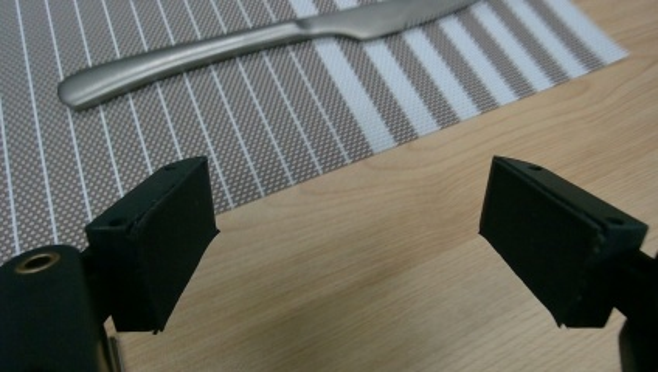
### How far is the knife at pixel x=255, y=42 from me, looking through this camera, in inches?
6.3 inches

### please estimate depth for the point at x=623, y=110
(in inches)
6.5 inches

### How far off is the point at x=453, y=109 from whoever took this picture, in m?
0.159 meters

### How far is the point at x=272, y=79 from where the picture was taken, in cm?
15.8 centimeters

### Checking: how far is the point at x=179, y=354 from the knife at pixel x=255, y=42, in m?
0.136 meters

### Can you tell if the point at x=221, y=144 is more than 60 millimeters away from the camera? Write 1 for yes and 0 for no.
1

